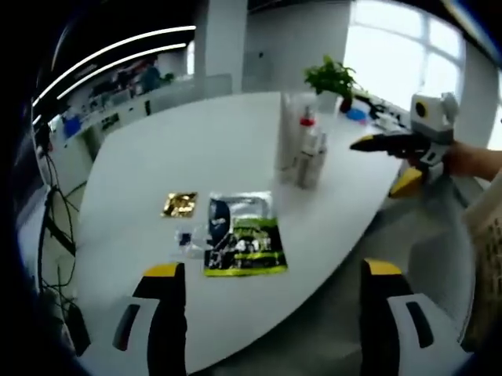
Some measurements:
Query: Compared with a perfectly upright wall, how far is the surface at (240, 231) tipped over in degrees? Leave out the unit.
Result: 89
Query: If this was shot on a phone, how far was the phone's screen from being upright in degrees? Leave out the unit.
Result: 42
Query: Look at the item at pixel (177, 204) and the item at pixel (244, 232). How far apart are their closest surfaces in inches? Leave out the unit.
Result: 1.2
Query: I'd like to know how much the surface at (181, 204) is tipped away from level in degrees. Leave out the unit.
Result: 0
